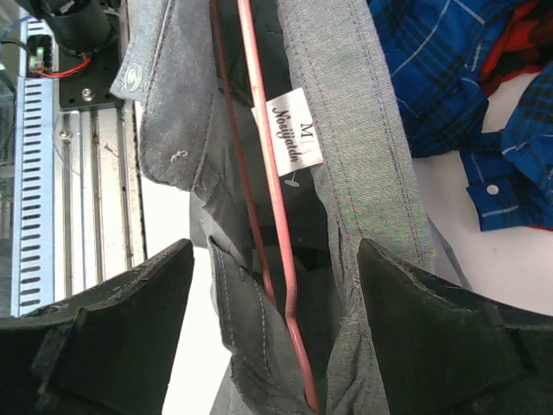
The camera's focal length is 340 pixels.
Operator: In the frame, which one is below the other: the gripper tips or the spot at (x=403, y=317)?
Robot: the spot at (x=403, y=317)
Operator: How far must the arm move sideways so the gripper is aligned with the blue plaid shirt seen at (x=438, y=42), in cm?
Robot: right by 18.5
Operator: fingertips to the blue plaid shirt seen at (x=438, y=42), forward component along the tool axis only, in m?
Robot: 0.302
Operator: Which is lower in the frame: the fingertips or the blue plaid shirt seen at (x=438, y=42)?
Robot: the fingertips
